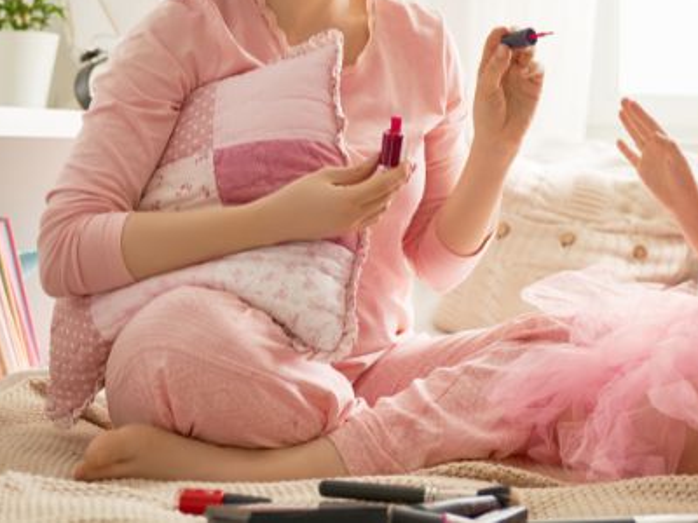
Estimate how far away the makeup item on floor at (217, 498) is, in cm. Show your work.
Endpoints: (175, 501), (270, 501)
True size: about 7.8 cm
Apparent size = 270 - 175 = 95 px
Focal length: about 1340 px
Distance from the camera = focal length * true size / apparent size = 1340 * 7.8 / 95 = 110.0 cm
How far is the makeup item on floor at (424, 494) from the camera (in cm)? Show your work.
Endpoints: (317, 489), (509, 496)
True size: about 15.9 cm
Apparent size = sqrt((509 - 317)^2 + (496 - 489)^2) = 192 px
Distance from the camera = focal length * true size / apparent size = 1340 * 15.9 / 192 = 111.0 cm
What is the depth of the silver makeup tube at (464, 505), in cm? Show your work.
Endpoints: (416, 506), (502, 506)
True size: about 6.8 cm
Apparent size = 502 - 416 = 86 px
Distance from the camera = focal length * true size / apparent size = 1340 * 6.8 / 86 = 106.0 cm
